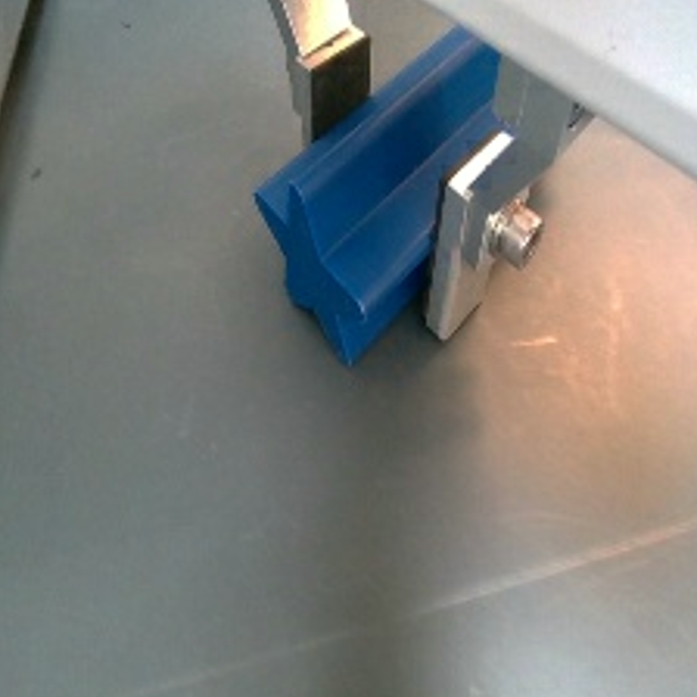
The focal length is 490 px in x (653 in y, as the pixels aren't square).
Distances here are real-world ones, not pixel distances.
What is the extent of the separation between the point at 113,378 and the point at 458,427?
0.10 m

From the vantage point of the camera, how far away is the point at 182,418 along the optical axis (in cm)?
13.4

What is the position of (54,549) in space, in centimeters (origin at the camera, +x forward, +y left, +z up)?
(12.1, 7.2, -3.7)

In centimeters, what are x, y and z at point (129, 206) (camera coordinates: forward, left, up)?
(17.1, 7.7, 3.7)

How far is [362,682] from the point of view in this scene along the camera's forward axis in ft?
0.34

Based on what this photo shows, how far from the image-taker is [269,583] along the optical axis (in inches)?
4.50

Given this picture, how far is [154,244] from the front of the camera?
16.3 centimetres

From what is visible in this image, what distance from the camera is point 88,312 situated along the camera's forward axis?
5.99 inches

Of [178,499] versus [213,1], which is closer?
[178,499]

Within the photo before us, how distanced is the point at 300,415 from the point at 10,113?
0.543 feet

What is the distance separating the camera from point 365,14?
0.22m

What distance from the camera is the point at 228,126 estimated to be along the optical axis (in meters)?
0.19

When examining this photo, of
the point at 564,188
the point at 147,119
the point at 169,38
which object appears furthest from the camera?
the point at 169,38

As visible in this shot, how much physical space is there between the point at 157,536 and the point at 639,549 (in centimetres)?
11.6

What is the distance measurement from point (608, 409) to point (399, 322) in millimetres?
59

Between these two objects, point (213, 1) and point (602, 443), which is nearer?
point (602, 443)

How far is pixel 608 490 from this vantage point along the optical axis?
0.12 m

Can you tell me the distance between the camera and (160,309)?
15.1 cm

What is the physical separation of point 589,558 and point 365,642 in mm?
54

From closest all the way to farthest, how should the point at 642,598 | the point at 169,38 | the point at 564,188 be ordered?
the point at 642,598 < the point at 564,188 < the point at 169,38

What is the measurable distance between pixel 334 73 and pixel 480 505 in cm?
9.9

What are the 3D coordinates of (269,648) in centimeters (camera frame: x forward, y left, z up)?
(10.8, 1.8, -5.0)
